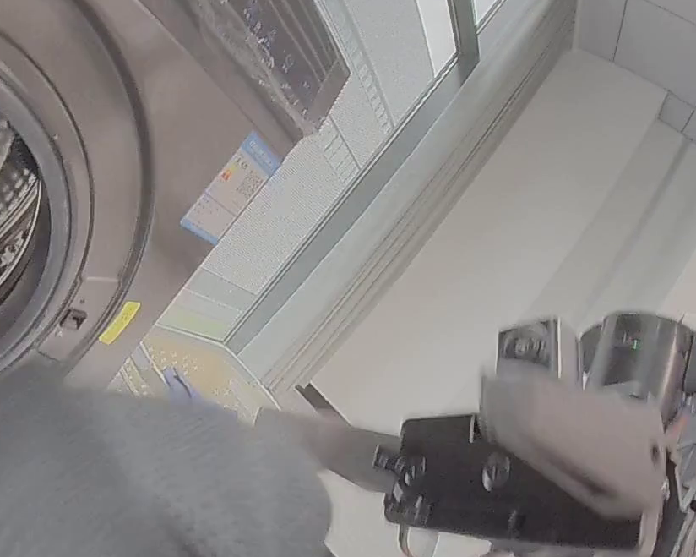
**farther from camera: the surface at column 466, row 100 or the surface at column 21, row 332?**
I'd go with the surface at column 466, row 100.

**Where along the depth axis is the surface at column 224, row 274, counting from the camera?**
Looks like 1.83 metres.

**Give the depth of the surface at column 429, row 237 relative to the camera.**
I'd say 2.63 metres.

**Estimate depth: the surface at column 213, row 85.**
The depth is 0.32 metres.

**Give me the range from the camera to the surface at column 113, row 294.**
0.37 metres or so.

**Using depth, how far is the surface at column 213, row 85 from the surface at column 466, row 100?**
Straight line: 2.06 metres.

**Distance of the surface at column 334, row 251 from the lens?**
It's roughly 2.08 metres from the lens.

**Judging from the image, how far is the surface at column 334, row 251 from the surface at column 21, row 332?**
I'd say 1.79 metres.

